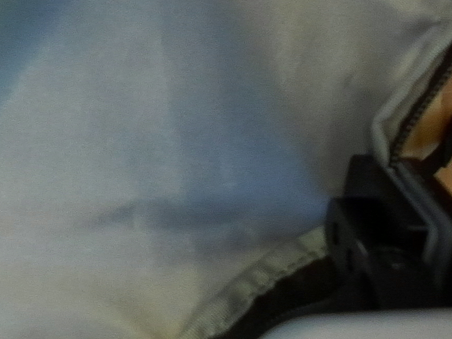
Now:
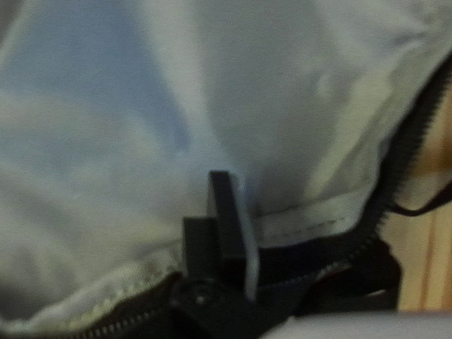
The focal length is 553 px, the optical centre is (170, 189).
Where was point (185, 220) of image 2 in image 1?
moved
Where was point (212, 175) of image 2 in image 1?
moved
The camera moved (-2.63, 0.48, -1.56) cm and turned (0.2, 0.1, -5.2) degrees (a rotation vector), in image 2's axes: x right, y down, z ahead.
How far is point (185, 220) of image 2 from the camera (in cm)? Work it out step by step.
In image 1: it moved, so can't triangulate
Depth by eye ≈ 13.5 cm
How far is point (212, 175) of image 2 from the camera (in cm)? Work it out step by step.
In image 1: it moved, so can't triangulate
Depth by eye ≈ 13.8 cm
